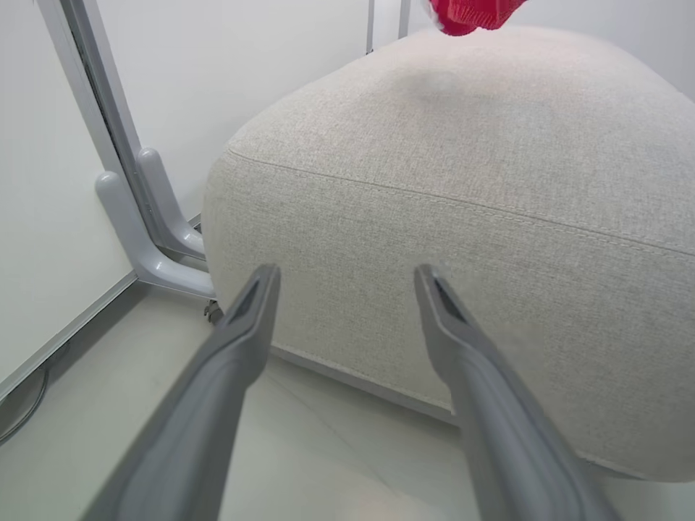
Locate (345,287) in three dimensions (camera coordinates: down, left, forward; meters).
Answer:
(0.024, 0.002, 0.314)

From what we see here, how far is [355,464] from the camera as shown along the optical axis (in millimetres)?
435

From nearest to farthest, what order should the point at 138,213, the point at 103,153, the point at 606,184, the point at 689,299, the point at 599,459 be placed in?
the point at 689,299, the point at 606,184, the point at 599,459, the point at 103,153, the point at 138,213

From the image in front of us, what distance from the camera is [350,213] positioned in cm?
28.6

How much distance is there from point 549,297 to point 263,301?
0.23 m

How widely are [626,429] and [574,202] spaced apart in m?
0.19

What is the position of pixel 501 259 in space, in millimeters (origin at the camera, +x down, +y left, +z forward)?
(-1, -109, 250)

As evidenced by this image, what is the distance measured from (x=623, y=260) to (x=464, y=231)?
0.340ft

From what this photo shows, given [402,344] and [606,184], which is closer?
[606,184]

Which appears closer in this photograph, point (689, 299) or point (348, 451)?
point (689, 299)

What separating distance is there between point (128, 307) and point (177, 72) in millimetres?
408

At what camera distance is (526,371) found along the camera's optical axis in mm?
283

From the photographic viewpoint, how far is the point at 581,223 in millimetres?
235

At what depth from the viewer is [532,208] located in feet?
0.81

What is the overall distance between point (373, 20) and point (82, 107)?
117.0 cm

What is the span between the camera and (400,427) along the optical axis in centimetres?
46.7

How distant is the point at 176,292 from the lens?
0.66 meters

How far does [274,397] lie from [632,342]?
1.383 feet

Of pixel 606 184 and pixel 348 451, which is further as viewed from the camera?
pixel 348 451

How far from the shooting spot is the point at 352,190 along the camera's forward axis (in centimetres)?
28.6

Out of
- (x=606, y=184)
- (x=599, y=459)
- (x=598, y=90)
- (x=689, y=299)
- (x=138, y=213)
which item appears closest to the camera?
(x=689, y=299)

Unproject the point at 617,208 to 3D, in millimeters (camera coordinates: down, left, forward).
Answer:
(-35, -185, 233)

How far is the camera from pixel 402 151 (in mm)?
289
